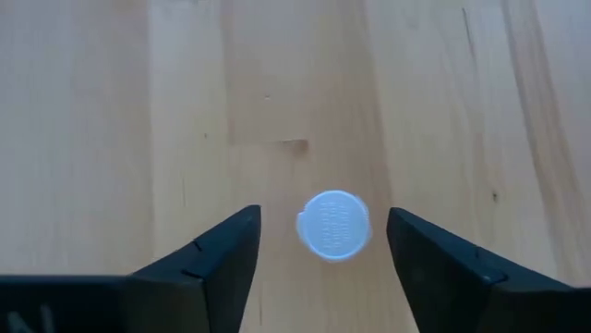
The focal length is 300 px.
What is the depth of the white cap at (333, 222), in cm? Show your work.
Actual size ≈ 2.7 cm
Edge pixels: (311, 200), (360, 249)
Size in the image = √((360 − 311)² + (249 − 200)²) = 69 px
Distance = focal length × actual size / size in the image = 300 × 2.7 / 69 = 11.7 cm
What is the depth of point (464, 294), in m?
0.062
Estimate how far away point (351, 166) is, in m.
0.184
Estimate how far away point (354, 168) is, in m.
0.184
